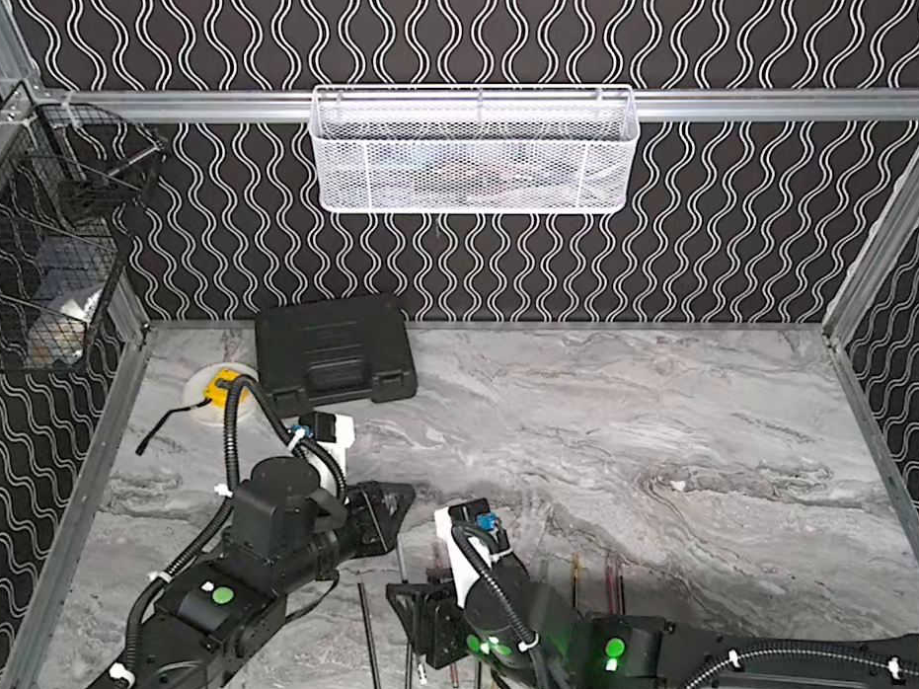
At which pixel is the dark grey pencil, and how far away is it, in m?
(369, 642), 0.891 m
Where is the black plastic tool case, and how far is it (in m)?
(350, 348), 1.141 m
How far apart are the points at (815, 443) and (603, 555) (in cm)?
38.3
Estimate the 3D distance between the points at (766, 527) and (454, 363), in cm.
51.5
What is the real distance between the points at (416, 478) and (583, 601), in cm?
28.4
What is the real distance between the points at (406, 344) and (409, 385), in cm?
7.9
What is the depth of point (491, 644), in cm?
54.6
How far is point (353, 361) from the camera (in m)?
1.10
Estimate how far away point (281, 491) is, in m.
0.59
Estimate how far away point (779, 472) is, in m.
1.06
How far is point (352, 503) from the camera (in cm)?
68.9
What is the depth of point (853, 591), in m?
0.94
